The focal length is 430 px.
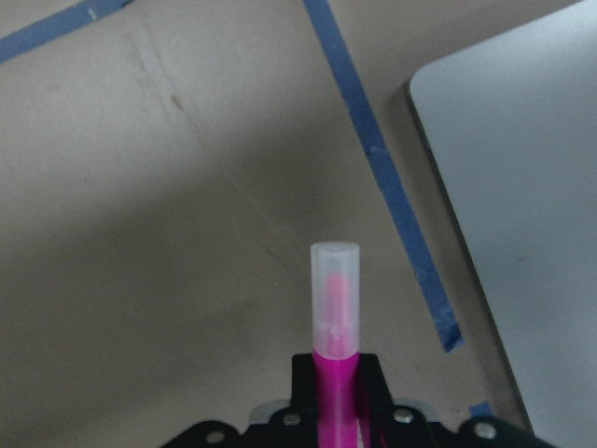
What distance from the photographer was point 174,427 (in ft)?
0.702

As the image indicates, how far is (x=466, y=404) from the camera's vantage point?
211 mm

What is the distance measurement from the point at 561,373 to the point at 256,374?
14.4cm

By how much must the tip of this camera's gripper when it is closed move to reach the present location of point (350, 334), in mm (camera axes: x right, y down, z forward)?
(4, -22, -18)

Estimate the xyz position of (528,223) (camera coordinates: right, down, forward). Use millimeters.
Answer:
(101, -1, 192)

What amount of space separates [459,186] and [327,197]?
0.058m

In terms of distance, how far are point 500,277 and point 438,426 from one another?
108 mm

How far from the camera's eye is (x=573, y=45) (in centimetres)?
18.4

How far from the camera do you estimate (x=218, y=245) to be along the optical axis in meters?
0.202

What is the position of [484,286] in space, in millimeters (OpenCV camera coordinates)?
(83, 27, 196)

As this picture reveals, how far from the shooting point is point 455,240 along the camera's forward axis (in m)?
0.200

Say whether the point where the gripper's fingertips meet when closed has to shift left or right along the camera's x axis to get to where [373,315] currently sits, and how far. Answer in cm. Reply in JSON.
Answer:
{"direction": "right", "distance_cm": 2.2}

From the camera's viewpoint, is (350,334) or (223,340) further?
(223,340)

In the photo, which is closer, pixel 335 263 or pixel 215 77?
pixel 335 263

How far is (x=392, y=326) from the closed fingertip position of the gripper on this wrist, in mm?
56

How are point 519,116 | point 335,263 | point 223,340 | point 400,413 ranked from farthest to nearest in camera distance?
point 223,340
point 519,116
point 335,263
point 400,413

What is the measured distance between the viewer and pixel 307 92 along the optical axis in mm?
192

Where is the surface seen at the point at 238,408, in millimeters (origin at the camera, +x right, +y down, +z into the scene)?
(-31, 90, 212)

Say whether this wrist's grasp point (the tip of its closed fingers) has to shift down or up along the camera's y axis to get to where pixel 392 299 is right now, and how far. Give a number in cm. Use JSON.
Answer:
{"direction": "up", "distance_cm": 2.3}

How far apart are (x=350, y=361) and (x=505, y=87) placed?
13.3 cm

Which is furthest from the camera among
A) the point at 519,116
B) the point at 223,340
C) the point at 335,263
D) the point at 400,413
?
the point at 223,340

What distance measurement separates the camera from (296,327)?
8.13 inches

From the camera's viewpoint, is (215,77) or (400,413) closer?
(400,413)

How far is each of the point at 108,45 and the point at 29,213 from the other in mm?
85

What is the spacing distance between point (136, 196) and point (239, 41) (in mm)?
83

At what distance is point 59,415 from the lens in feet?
0.701

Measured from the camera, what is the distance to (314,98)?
0.192 meters
